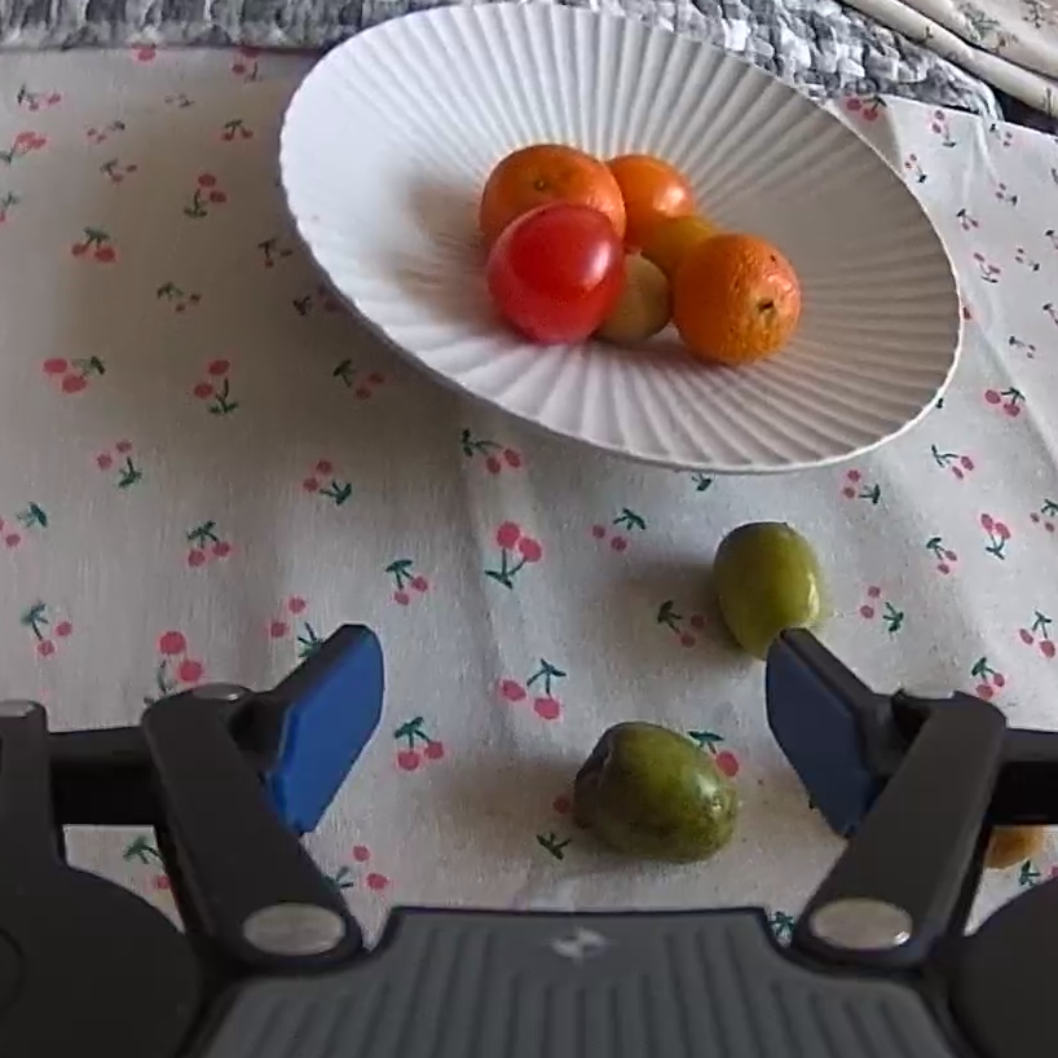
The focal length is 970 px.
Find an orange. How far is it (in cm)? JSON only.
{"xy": [735, 289], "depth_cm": 25.7}
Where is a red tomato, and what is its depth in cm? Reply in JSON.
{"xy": [556, 264], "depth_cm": 24.2}
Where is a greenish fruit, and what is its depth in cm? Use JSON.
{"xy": [649, 790], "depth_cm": 18.3}
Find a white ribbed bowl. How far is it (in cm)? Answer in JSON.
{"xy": [397, 131], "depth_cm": 29.1}
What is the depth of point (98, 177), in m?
0.28
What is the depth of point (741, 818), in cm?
20.5
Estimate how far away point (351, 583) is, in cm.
21.7
